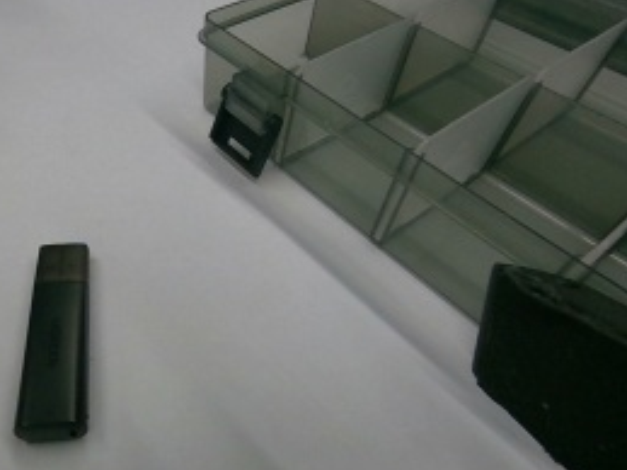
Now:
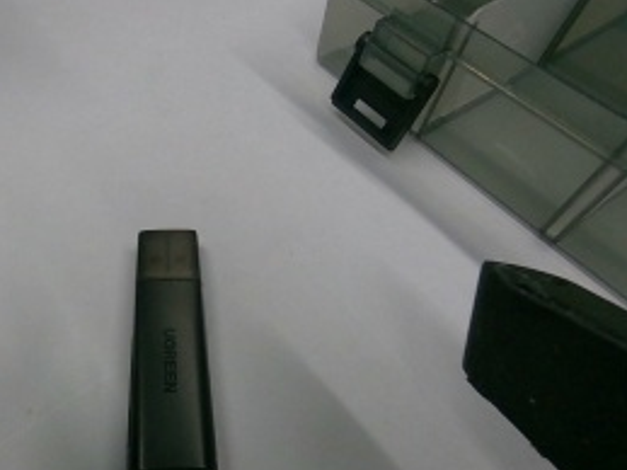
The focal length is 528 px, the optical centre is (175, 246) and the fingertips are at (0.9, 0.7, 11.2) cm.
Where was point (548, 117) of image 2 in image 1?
[355, 146]
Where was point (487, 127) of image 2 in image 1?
[333, 157]
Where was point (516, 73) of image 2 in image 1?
[331, 113]
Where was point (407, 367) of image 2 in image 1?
[256, 347]
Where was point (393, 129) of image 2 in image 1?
[254, 160]
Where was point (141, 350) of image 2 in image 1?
[33, 337]
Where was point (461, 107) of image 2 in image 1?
[315, 143]
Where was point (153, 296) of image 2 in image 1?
[46, 296]
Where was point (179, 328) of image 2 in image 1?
[64, 319]
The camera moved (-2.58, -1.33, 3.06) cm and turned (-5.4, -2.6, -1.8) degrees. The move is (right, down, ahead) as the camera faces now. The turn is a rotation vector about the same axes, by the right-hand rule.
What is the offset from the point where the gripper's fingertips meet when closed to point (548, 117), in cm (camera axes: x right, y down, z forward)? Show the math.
Match in image 1: (355, 146)
Lens distortion: small
Corrected for the turn = (355, 146) rotated by (5.4, 2.6, 1.8) degrees = (391, 98)
Disparity in x = 391 - 548 = -157 px
Pixels from centre = 391 - 175 = 216 px
Depth = (focal length × move right - pixels from centre × move ahead) / disparity = (528 × (-2.58) - 216 × 3.06) / (-157) = (-1362.24 - 660.96) / (-157) = -2023.2 / (-157) = 12.9 cm
Right of the camera = (x - centre x) × depth / focal length = (548 - 175) × 12.9 / 528 = 9.1 cm
Down from the camera = (y - centre y) × depth / focal length = (117 - 246) × 12.9 / 528 = -3.2 cm
Offset = (right, down, depth) - fingertips = (9.1, -3.2, 12.9) - (0.9, 0.7, 11.2) = (8.2, -3.9, 1.7) cm
Between the fingers? no
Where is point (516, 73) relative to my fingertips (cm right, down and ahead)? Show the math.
Match in image 1: (331, 113)
Lens distortion: small
Corrected for the turn = (331, 113) rotated by (5.4, 2.6, 1.8) degrees = (367, 62)
Disparity in x = 367 - 516 = -149 px
Pixels from centre = 367 - 175 = 192 px
Depth = (focal length × move right - pixels from centre × move ahead) / disparity = (528 × (-2.58) - 192 × 3.06) / (-149) = (-1362.24 - 587.52) / (-149) = -1949.76 / (-149) = 13.1 cm
Right of the camera = (x - centre x) × depth / focal length = (516 - 175) × 13.1 / 528 = 8.5 cm
Down from the camera = (y - centre y) × depth / focal length = (73 - 246) × 13.1 / 528 = -4.3 cm
Offset = (right, down, depth) - fingertips = (8.5, -4.3, 13.1) - (0.9, 0.7, 11.2) = (7.6, -5.0, 1.9) cm
Between the fingers? no
